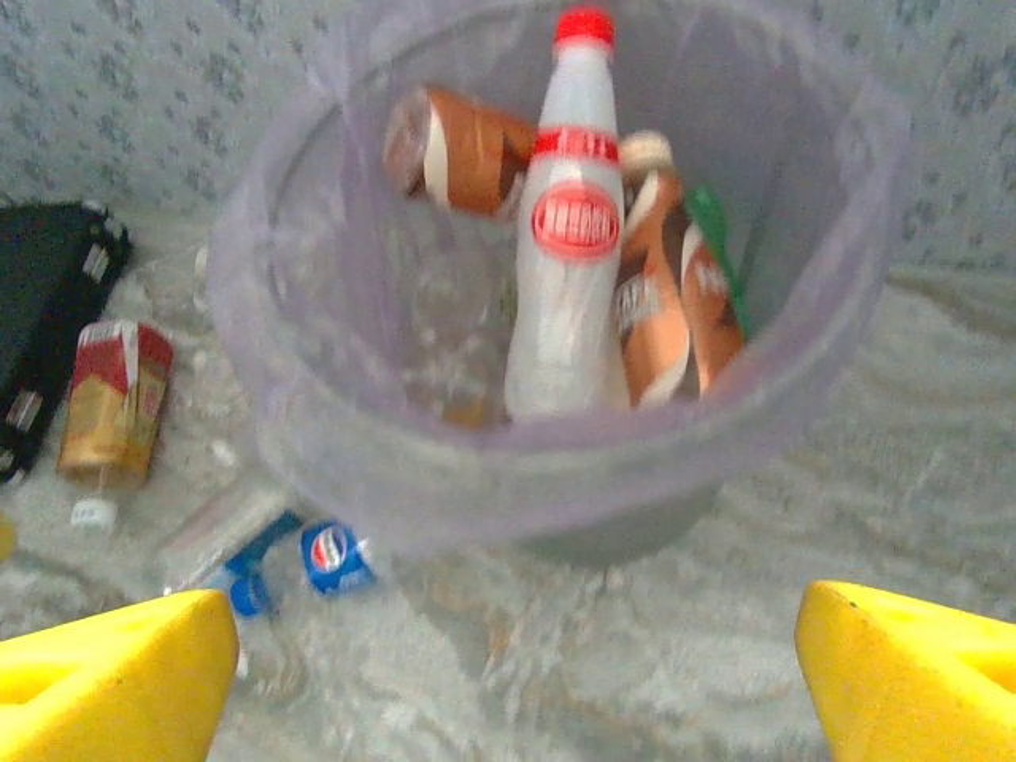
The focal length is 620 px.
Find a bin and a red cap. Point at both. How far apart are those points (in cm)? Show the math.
Bin: at (770, 118), depth ≈ 29.0 cm
Red cap: at (591, 23), depth ≈ 30.4 cm
Gap in the image plane ≈ 9.8 cm
Depth gap = 30.4 - 29.0 = 1.4 cm
Distance = √(gap in the image plane² + depth gap²) = √(9.8² + 1.4²) = 9.9 cm
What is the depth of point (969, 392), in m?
0.47
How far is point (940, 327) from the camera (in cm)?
49.5
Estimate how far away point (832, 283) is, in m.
0.22
